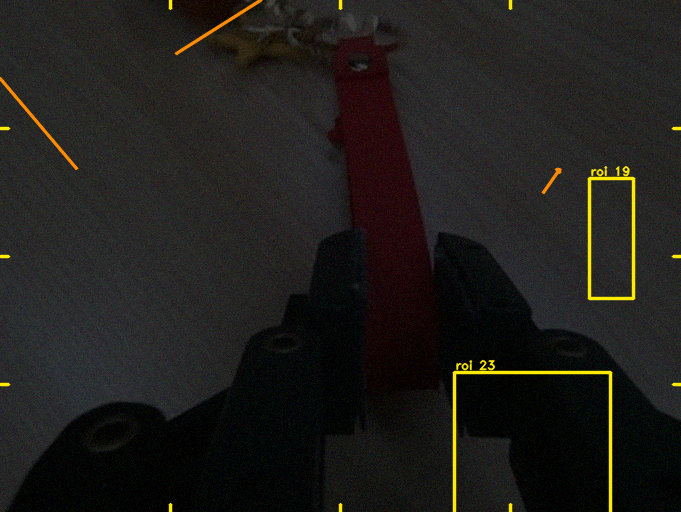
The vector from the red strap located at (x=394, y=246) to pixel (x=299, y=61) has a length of 83 millimeters.
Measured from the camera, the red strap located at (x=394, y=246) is 99 millimeters away.
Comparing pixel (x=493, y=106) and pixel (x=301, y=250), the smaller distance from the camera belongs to pixel (x=301, y=250).
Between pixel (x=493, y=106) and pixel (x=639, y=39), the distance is 63 millimeters.
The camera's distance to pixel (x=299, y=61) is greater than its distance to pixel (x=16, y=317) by 34 millimeters.
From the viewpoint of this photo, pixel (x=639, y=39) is 156 millimeters away.
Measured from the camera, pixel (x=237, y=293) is 119 millimeters away.
